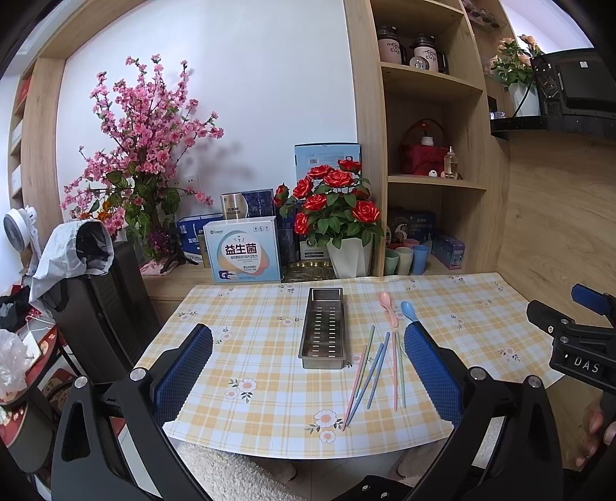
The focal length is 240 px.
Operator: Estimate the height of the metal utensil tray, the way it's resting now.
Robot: about 4.0 cm
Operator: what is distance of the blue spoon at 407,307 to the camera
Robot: about 60.7 cm
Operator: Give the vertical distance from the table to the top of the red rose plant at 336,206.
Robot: about 37.1 cm
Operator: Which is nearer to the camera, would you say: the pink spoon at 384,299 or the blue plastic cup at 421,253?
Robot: the pink spoon
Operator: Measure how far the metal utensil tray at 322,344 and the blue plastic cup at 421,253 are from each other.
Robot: about 54.8 cm
